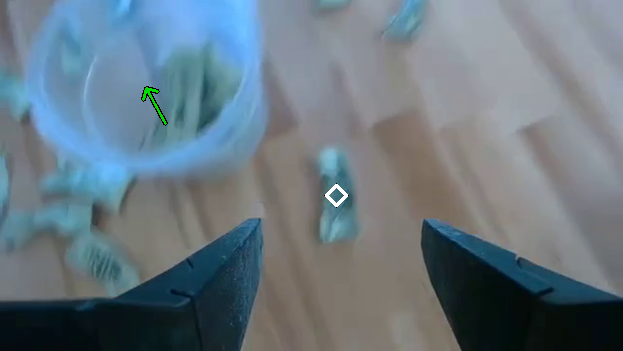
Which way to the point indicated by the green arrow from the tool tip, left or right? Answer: Left.
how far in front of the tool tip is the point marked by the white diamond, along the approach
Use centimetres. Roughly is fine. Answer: Around 9 cm.
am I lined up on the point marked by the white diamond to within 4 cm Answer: Yes.
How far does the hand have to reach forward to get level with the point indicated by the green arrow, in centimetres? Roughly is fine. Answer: Around 15 cm.
